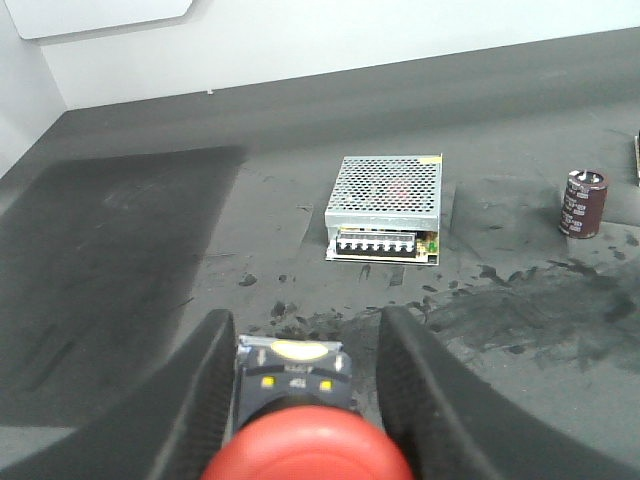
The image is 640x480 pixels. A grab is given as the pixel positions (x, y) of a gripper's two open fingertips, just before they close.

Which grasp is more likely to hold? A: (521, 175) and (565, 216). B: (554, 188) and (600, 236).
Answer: B

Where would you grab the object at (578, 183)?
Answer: [[548, 204], [617, 215]]

